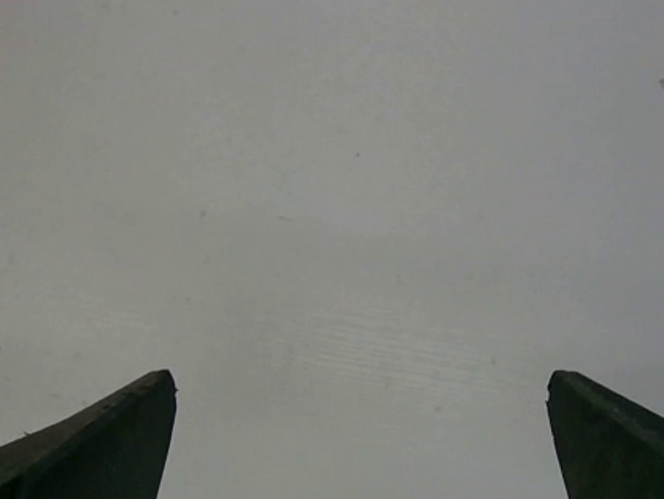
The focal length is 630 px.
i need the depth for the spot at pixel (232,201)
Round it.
~48 centimetres
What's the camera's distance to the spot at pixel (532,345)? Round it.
~44 centimetres
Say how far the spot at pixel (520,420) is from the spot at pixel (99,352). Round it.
~30 centimetres
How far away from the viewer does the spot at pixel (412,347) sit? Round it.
~44 centimetres
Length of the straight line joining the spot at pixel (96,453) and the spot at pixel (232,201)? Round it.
~39 centimetres
